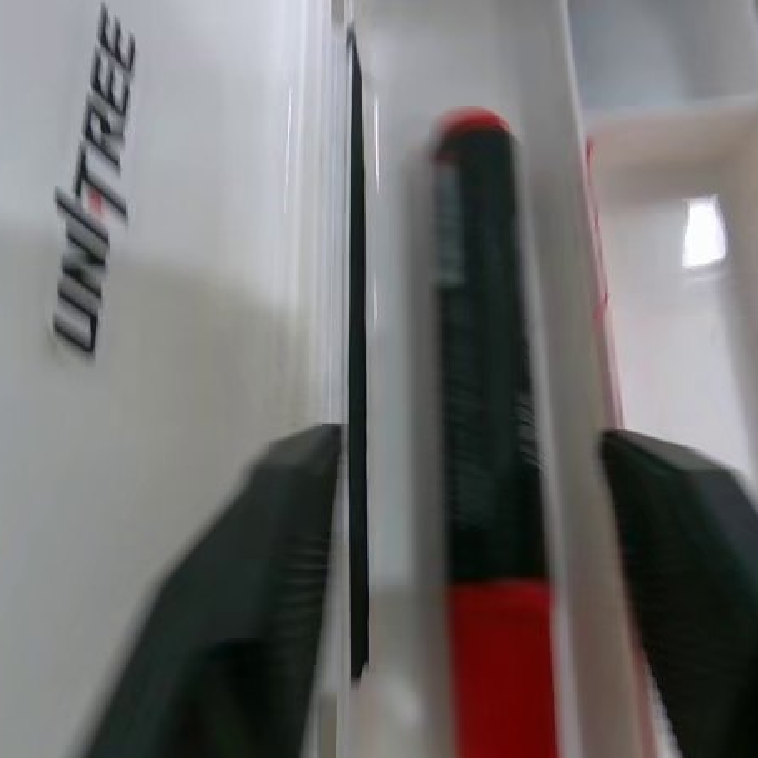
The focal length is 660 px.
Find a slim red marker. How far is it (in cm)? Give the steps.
Location: (497, 564)
Edges: (443, 456), (538, 452)
Span in pixels = √((538 − 443)² + (456 − 452)²) = 95 px
Real span ≈ 1.6 cm
Depth = focal length × real span / span in pixels = 660 × 1.6 / 95 = 11.1 cm
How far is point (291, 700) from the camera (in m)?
0.071
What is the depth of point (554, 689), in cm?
10.2
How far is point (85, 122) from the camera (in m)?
0.098
